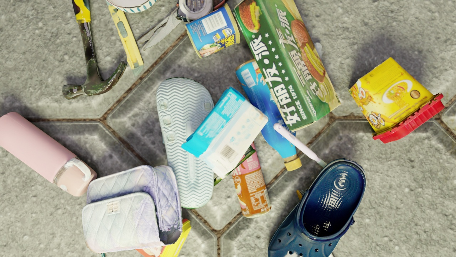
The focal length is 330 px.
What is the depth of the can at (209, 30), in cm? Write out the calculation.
Edge pixels: (190, 41), (235, 21)
Physical size: about 9.0 cm
Size in the image = sqrt((235 - 190)^2 + (41 - 21)^2) = 49 px
Distance from the camera = focal length * physical size / size in the image = 330 * 9.0 / 49 = 60.6 cm
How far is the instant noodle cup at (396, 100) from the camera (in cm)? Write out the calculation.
Edge pixels: (374, 139), (439, 93)
Physical size: about 14.7 cm
Size in the image = sqrt((439 - 374)^2 + (139 - 93)^2) = 80 px
Distance from the camera = focal length * physical size / size in the image = 330 * 14.7 / 80 = 60.6 cm
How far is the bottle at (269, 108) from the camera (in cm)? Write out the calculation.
Edge pixels: (244, 62), (293, 170)
Physical size: about 22.3 cm
Size in the image = sqrt((293 - 244)^2 + (170 - 62)^2) = 119 px
Distance from the camera = focal length * physical size / size in the image = 330 * 22.3 / 119 = 61.8 cm
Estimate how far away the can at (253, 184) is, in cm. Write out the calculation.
Edge pixels: (243, 161), (259, 216)
Physical size: about 10.9 cm
Size in the image = sqrt((259 - 243)^2 + (216 - 161)^2) = 57 px
Distance from the camera = focal length * physical size / size in the image = 330 * 10.9 / 57 = 63.1 cm
